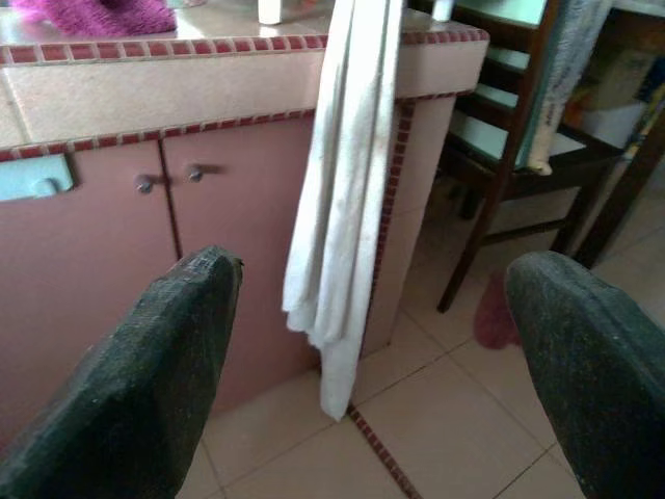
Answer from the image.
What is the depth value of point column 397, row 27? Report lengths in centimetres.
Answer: About 43.1 centimetres.
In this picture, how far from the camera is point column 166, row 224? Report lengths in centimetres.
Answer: About 53.0 centimetres.
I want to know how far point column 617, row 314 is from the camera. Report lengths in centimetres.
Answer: About 6.9 centimetres.
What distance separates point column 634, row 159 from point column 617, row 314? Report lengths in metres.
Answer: About 1.322 metres.
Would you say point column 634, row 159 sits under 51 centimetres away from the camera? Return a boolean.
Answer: False
